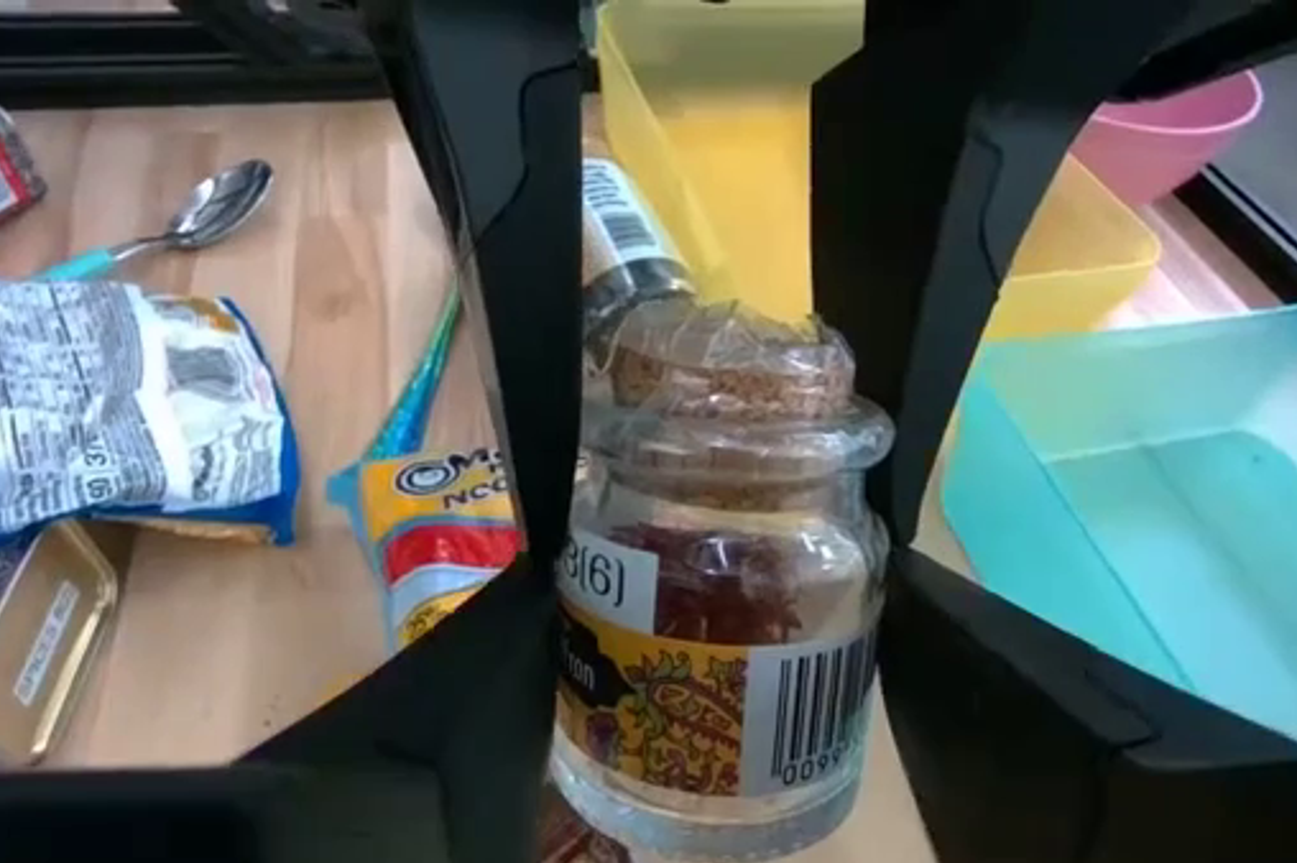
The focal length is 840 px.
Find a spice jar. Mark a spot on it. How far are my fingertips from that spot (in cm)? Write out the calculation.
Where the fingertips would meet: pixel (735, 594), depth ≈ 10.9 cm
Spice jar: pixel (723, 560), depth ≈ 8.6 cm
Forward = object depth - fingertip depth = 8.6 - 10.9 = -2.3 cm
Right of the fingertips ≈ -0.3 cm
Down from the fingertips ≈ -0.7 cm
Total distance = sqrt(forward^2 + right^2 + down^2) = sqrt((-2.3)^2 + (-0.3)^2 + (-0.7)^2) = 2.4 cm
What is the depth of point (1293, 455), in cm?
35.6
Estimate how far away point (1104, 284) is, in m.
0.325
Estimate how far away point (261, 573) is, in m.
0.285
